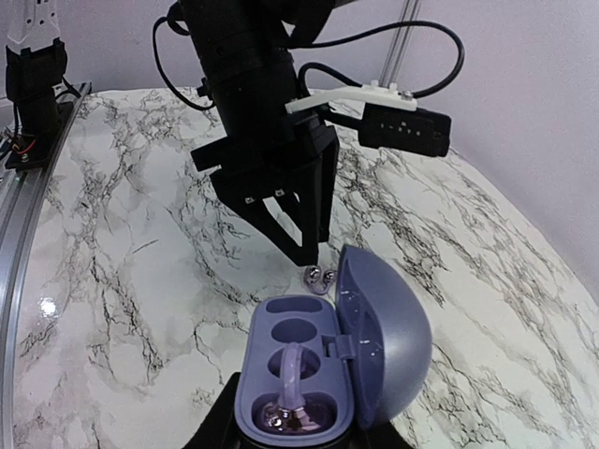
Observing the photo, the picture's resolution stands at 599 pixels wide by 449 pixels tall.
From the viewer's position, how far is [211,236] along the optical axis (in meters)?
0.305

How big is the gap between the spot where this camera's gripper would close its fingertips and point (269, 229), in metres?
0.129

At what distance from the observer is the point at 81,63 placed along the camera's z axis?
1.684 feet

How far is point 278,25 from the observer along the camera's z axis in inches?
6.82

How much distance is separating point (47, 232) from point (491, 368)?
45.3 cm

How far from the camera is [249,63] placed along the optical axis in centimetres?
17.0

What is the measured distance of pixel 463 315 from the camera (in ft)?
0.945

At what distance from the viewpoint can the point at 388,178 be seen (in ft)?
1.485

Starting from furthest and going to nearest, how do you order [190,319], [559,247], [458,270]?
[559,247]
[458,270]
[190,319]

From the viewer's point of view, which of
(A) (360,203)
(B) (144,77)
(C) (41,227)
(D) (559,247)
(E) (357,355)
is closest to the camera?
(E) (357,355)

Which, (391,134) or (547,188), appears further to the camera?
(547,188)

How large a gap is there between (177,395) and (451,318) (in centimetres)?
25.5

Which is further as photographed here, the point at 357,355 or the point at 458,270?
the point at 458,270

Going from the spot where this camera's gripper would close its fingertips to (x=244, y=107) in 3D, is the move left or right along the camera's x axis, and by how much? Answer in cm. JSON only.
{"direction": "left", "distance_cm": 2.9}

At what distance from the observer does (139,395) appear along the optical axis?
18.2cm

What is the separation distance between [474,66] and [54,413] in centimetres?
82.2

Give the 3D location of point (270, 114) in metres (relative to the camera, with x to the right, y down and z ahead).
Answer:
(-0.012, -0.063, 0.181)

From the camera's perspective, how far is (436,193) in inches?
17.76

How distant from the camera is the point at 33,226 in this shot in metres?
0.261

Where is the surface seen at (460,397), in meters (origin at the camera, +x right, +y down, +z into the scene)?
(0.144, 0.148, 0.220)

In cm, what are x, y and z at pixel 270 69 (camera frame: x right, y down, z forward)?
(-1.2, -8.9, 17.5)

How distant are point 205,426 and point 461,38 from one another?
782mm

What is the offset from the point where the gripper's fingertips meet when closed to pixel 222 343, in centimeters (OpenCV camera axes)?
(-5.3, 3.9, 13.3)

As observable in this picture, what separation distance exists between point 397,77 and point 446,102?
19.4cm

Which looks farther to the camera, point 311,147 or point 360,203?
point 360,203

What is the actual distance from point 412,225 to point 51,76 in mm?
515

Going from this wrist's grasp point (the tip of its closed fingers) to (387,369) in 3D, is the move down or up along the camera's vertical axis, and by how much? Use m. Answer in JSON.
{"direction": "up", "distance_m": 0.026}
